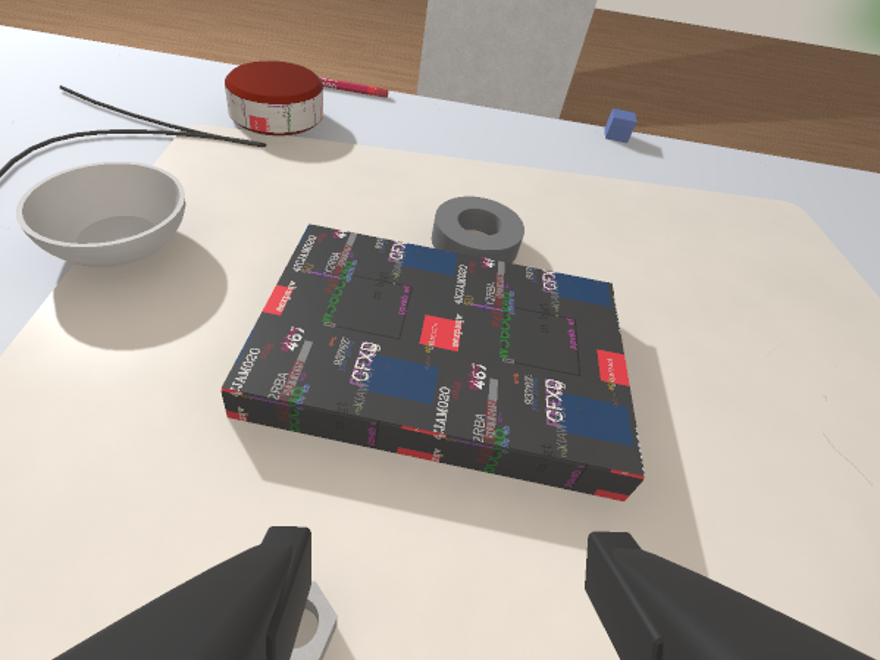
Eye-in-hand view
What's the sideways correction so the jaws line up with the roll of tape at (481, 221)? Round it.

Right 4 cm

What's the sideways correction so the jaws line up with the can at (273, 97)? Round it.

Left 12 cm

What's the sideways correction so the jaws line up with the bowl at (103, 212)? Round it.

Left 21 cm

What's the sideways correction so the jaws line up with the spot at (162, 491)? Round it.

Left 12 cm

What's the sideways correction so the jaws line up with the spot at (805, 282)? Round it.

Right 29 cm

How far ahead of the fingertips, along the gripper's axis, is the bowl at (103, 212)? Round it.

25 cm

